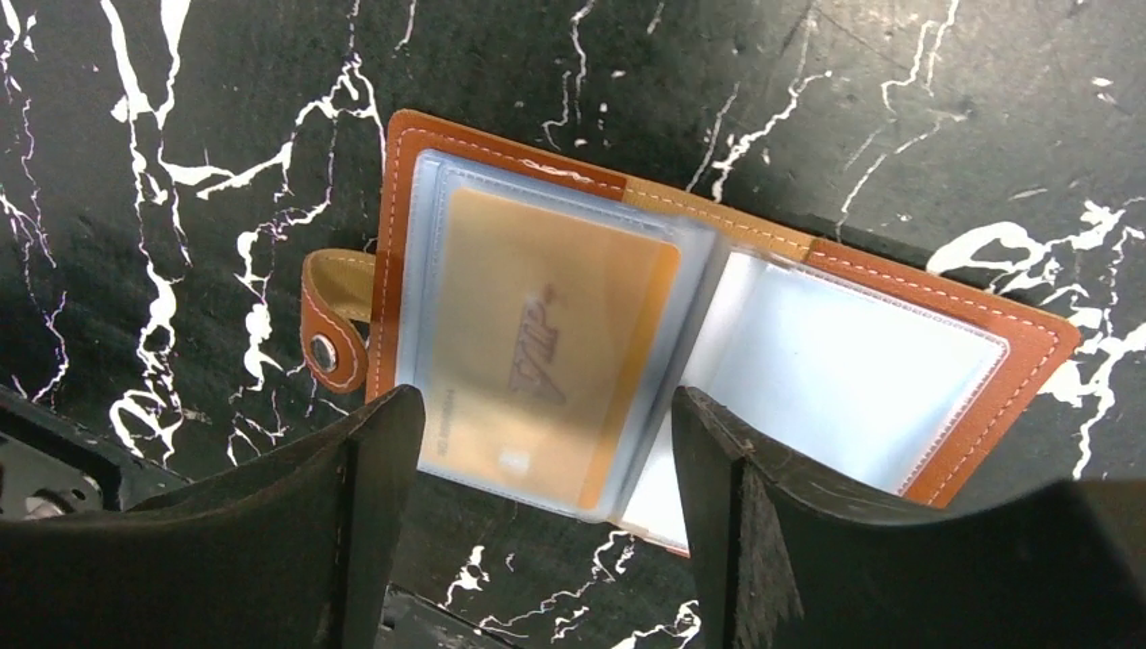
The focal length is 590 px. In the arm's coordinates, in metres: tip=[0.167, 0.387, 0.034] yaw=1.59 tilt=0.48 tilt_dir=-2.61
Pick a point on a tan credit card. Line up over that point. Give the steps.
Tan credit card: at (554, 287)
Where the gripper would land: (548, 389)
Gap right in the picture: about 0.002 m
Gap up in the picture: about 0.029 m
Picture right, in the arm's axes = (cos(yaw), sin(yaw)) = (cos(1.59), sin(1.59)) = (-0.019, 1.000)
Picture up, in the arm's axes = (-sin(yaw), cos(yaw)) = (-1.000, -0.019)
Move = gap right * picture right + gap up * picture up = 0.002 * (-0.019, 1.000) + 0.029 * (-1.000, -0.019) = (-0.029, 0.001) m
Target = tip + move = (0.167, 0.387) + (-0.029, 0.001) = (0.138, 0.388) m
Distance to move = sqrt((-0.029)^2 + 0.001^2) = 0.029 m
Already lined up (within 0.02 m)? 0.029 >= 0.02, so no
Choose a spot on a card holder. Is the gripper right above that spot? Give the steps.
Card holder: at (885, 365)
Where the gripper would land: (548, 389)
Gap right in the picture: about 0.079 m
Gap up in the picture: about 0.016 m
Picture right, in the arm's axes = (cos(yaw), sin(yaw)) = (cos(1.59), sin(1.59)) = (-0.019, 1.000)
Picture up, in the arm's axes = (-sin(yaw), cos(yaw)) = (-1.000, -0.019)
Move = gap right * picture right + gap up * picture up = 0.079 * (-0.019, 1.000) + 0.016 * (-1.000, -0.019) = (-0.018, 0.079) m
Target = tip + move = (0.167, 0.387) + (-0.018, 0.079) = (0.149, 0.466) m
Distance to move = sqrt((-0.018)^2 + 0.079^2) = 0.081 m
Lined up (within 0.02 m)? 0.081 >= 0.02, so no
